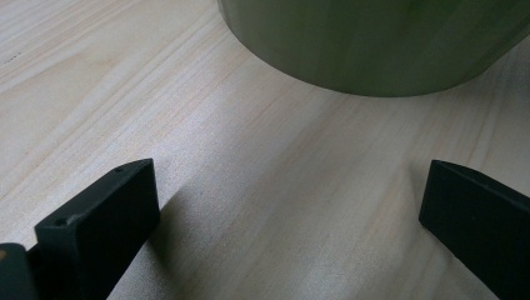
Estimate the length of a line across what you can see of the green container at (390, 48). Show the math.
True span: about 10.5 cm
Edge pixels: (249, 48), (510, 48)
Span in the image = 510 - 249 = 261 px
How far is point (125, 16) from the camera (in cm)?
14.5
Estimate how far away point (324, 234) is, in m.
0.10
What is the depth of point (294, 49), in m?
0.11
